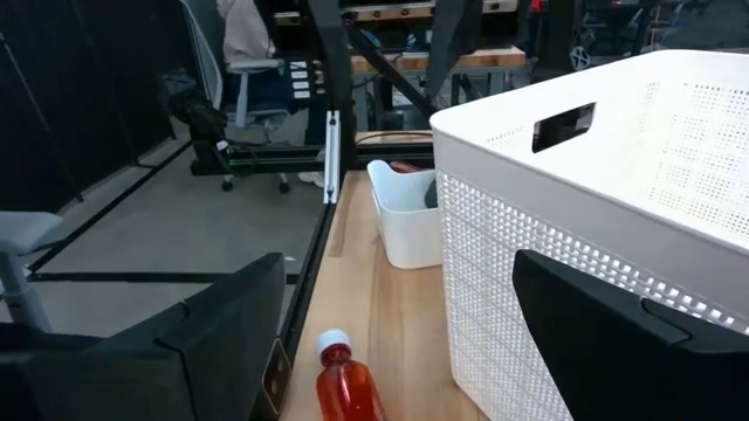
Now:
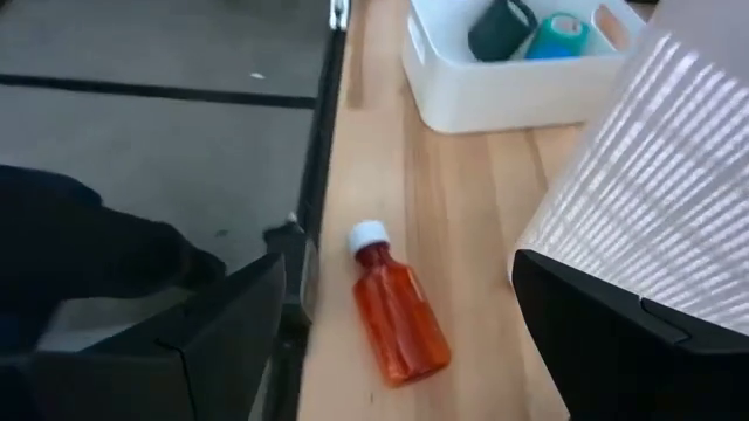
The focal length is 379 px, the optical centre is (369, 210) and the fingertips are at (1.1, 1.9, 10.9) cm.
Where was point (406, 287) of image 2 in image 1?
[360, 380]
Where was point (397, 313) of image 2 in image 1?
[350, 401]
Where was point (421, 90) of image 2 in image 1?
[384, 237]
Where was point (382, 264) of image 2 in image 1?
[341, 363]
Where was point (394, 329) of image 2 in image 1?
[346, 413]
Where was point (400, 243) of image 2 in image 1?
[363, 352]
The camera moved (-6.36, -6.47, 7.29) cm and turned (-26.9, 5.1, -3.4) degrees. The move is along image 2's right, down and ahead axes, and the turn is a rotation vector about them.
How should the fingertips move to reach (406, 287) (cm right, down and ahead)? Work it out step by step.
Match in image 1: (360, 380)
Lens distortion: small
With the camera's turn undone = (360, 380) rotated by (26.9, -5.1, 3.4) degrees = (324, 191)
Shift in y = 191 - 287 = -96 px
Pixels from centre = 191 - 210 = -19 px
Depth = (focal length * move down - pixels from centre * move ahead) / shift = (379 * (-6.47) - (-19) * 7.29) / (-96) = (-2452.13 - (-138.51)) / (-96) = -2313.62 / (-96) = 24.1 cm
Right of the camera = (x - centre x) * depth / focal length = (406 - 369) * 24.1 / 379 = 2.4 cm
Down from the camera = (y - centre y) * depth / focal length = (287 - 210) * 24.1 / 379 = 4.9 cm
Offset = (right, down, depth) - fingertips = (2.4, 4.9, 24.1) - (1.1, 1.9, 10.9) = (1.3, 3.0, 13.2) cm
Between the fingers? no
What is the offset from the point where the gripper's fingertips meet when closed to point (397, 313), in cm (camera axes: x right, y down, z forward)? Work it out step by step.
Match in image 1: (350, 401)
Lens distortion: small
With the camera's turn undone = (350, 401) rotated by (26.9, -5.1, 3.4) degrees = (314, 207)
Shift in y = 207 - 313 = -106 px
Pixels from centre = 207 - 210 = -3 px
Depth = (focal length * move down - pixels from centre * move ahead) / shift = (379 * (-6.47) - (-3) * 7.29) / (-106) = (-2452.13 - (-21.87)) / (-106) = -2430.26 / (-106) = 22.9 cm
Right of the camera = (x - centre x) * depth / focal length = (397 - 369) * 22.9 / 379 = 1.7 cm
Down from the camera = (y - centre y) * depth / focal length = (313 - 210) * 22.9 / 379 = 6.2 cm
Offset = (right, down, depth) - fingertips = (1.7, 6.2, 22.9) - (1.1, 1.9, 10.9) = (0.6, 4.3, 12.0) cm
Between the fingers? no
